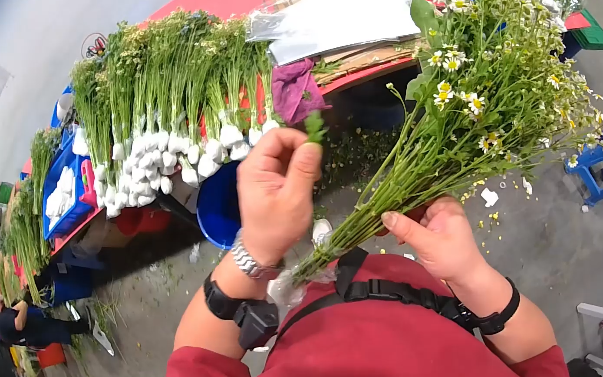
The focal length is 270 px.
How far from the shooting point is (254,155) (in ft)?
0.784

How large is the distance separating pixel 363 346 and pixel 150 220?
175.0 cm

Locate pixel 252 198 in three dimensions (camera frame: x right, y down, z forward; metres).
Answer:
(-0.044, 0.008, 0.232)

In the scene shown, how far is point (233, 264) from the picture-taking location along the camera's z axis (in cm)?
26.5

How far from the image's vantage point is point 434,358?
209 millimetres

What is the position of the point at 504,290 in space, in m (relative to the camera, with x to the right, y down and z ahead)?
(0.233, 0.120, 0.228)

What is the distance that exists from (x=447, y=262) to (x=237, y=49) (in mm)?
879

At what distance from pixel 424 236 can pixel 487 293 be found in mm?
109

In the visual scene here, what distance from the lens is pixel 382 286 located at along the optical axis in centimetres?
31.8

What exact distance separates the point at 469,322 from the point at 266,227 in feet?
0.933

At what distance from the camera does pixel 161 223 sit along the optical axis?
5.323 feet

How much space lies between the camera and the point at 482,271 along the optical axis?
0.763ft

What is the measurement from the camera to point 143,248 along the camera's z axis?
1.758 metres

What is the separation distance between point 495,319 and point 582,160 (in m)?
1.955

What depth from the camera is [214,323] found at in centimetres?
26.9

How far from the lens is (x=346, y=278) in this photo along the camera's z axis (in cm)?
34.5

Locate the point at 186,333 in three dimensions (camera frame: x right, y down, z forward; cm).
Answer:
(-15.2, 17.8, 28.0)

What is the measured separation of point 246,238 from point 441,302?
0.894ft
